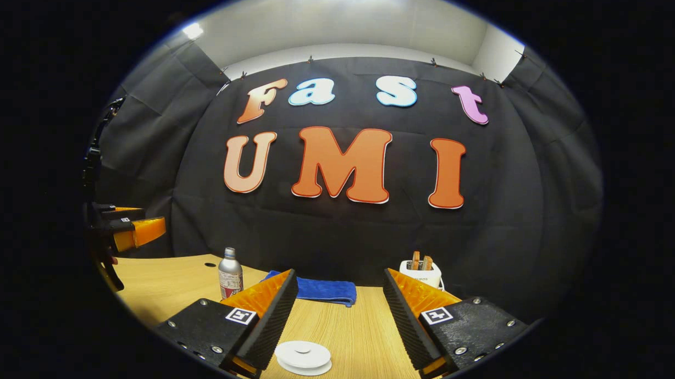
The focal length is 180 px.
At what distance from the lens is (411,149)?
56.8 cm

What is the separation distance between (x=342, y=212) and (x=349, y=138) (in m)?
0.306

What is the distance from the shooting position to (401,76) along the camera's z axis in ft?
2.129

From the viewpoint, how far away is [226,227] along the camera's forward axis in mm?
652

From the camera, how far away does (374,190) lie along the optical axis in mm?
573

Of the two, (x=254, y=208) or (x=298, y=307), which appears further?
(x=254, y=208)

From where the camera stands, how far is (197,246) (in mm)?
578

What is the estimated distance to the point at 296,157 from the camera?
64.0 centimetres

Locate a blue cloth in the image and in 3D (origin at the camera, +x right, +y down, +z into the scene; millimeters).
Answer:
[316,290], at (-71, 372, 475)

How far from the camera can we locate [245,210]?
0.646 m

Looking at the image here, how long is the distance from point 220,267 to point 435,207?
664mm

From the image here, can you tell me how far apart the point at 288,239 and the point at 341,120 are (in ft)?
1.832

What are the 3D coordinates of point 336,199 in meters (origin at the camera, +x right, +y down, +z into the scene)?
(-0.005, 0.037, 0.593)

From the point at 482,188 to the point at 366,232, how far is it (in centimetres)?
49.2

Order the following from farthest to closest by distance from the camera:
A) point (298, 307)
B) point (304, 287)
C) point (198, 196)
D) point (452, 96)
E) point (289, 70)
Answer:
1. point (289, 70)
2. point (198, 196)
3. point (452, 96)
4. point (304, 287)
5. point (298, 307)

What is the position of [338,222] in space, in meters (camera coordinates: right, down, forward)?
(0.003, 0.127, 0.584)

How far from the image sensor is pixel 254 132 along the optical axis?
0.703m

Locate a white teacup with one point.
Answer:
(303, 357)

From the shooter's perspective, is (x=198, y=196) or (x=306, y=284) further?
(x=198, y=196)
